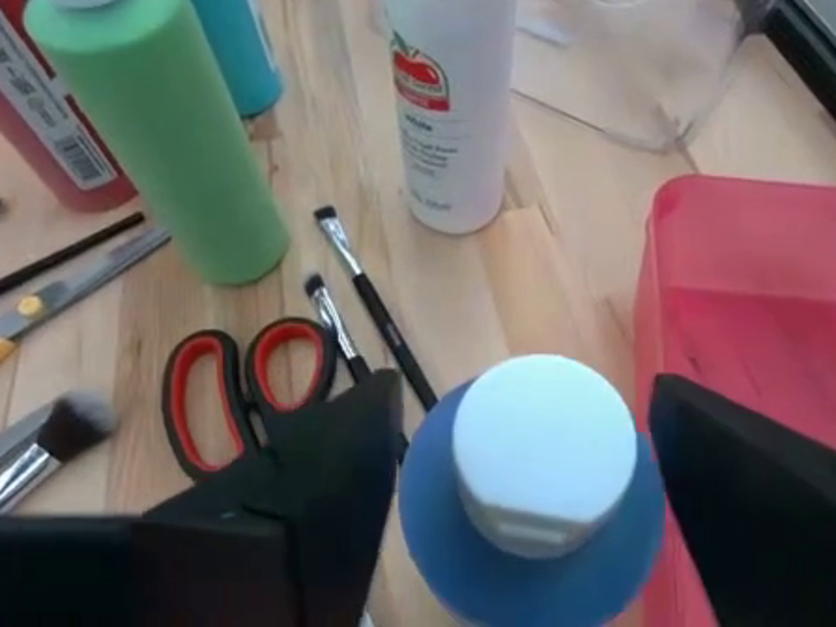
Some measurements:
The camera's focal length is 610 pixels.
### A curtain drawn across the picture starting from the left side would cover which first, the white cap seen at <543, 440> or the blue bottle seen at <249, 72>?
The blue bottle

### If I tell you to grab whichever is farther left in the image, which do you take, the white cap seen at <543, 440> or the blue bottle seen at <249, 72>?
The blue bottle

### For which would a laser rangefinder at the camera measure a longer light flight time: the white cap seen at <543, 440> or the blue bottle seen at <249, 72>?
The blue bottle

